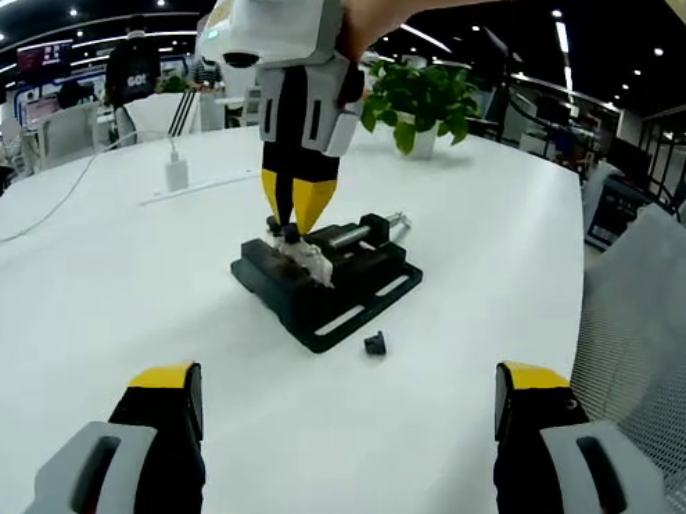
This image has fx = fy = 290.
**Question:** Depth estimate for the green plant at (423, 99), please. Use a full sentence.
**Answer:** The range from the camera to the green plant at (423, 99) is 694 millimetres.

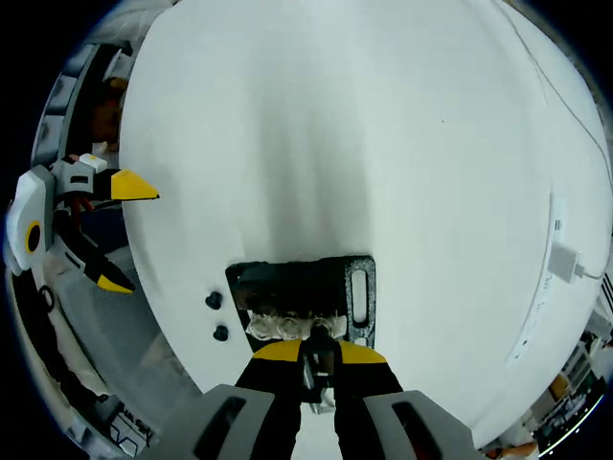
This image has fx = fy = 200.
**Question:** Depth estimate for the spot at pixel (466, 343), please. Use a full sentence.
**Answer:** The range from the camera to the spot at pixel (466, 343) is 185 millimetres.

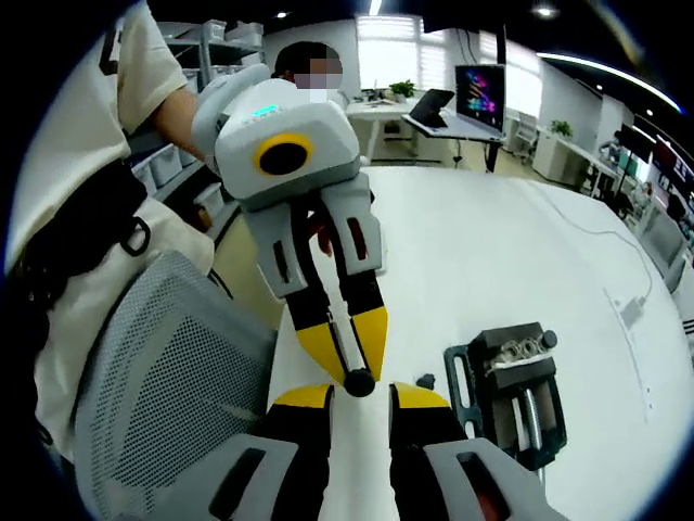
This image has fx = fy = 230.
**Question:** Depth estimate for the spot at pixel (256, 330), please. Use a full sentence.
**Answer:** The range from the camera to the spot at pixel (256, 330) is 240 millimetres.

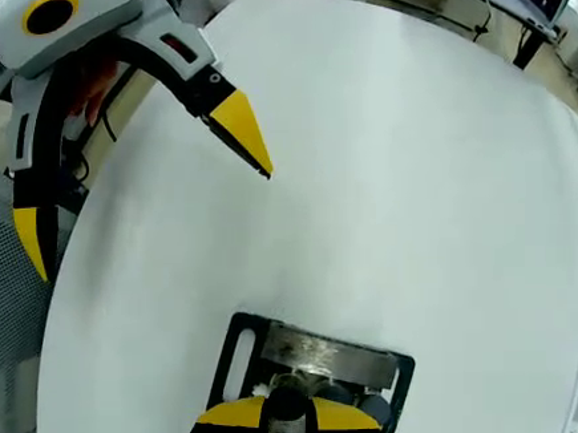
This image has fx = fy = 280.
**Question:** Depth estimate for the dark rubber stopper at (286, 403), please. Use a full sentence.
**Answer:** The range from the camera to the dark rubber stopper at (286, 403) is 105 millimetres.

